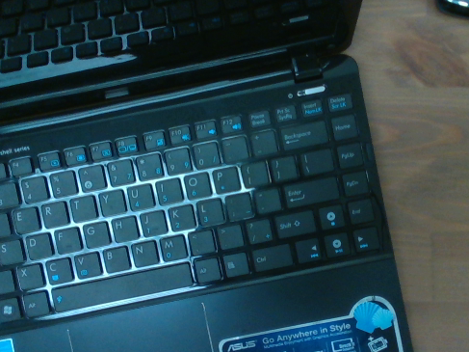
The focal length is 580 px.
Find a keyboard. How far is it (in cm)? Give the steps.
Pixel: (160, 214)
Opposite edges: (125, 114), (161, 297)
Apparent span = sqrt((161 - 125)**2 + (297 - 114)**2) = 187 px
Real span ~ 11.9 cm
Distance = focal length * real span / apparent span = 580 * 11.9 / 187 = 36.9 cm
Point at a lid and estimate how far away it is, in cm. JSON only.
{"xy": [131, 21], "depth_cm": 38.4}
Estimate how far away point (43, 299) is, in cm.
37.1
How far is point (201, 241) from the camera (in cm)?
36.8
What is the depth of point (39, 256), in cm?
37.1
